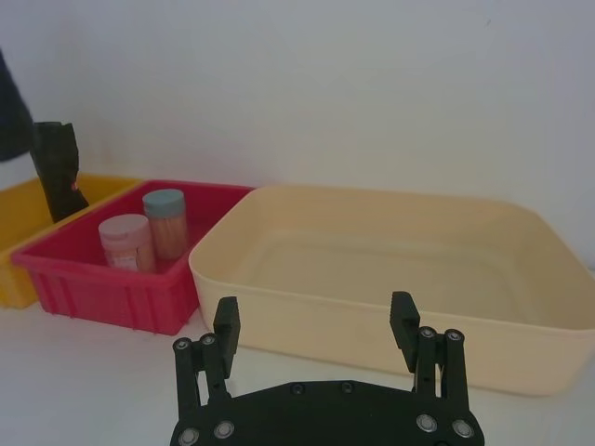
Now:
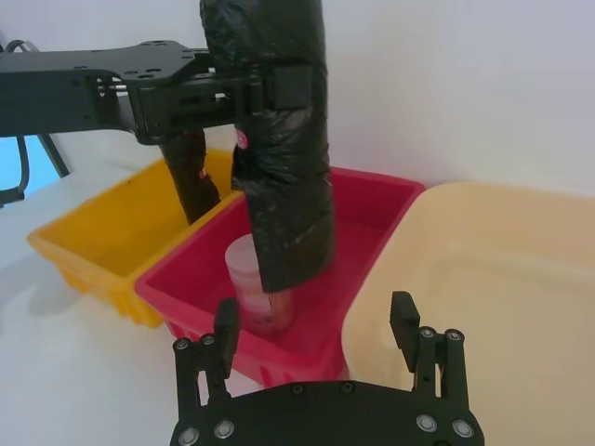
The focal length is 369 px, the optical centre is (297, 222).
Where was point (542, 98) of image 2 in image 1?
[318, 125]
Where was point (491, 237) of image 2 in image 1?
[304, 223]
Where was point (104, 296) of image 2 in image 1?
out of view
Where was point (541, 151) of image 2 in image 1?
[324, 160]
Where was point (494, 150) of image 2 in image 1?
[297, 161]
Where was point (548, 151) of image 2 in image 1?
[327, 160]
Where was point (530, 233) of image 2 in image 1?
[326, 216]
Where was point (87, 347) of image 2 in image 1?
out of view
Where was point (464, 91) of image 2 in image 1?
[273, 122]
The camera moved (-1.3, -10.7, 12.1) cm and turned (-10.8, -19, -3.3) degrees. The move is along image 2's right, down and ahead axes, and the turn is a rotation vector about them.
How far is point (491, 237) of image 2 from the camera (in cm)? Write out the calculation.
Match in image 1: (304, 223)
Lens distortion: small
Without the rotation = (304, 223) rotated by (10.8, 19, 3.3) degrees = (436, 154)
Shift in y = 154 − 237 = -83 px
Pixels from centre = 154 − 222 = -68 px
Depth = (focal length × move down − pixels from centre × move ahead) ÷ shift = (369 × (-10.7) − (-68) × 12.1) ÷ (-83) = (-3948.3 − (-822.8)) ÷ (-83) = -3125.5 ÷ (-83) = 37.7 cm
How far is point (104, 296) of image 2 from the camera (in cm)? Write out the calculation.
Match in image 1: out of view, so can't triangulate
Depth ≈ 37.6 cm
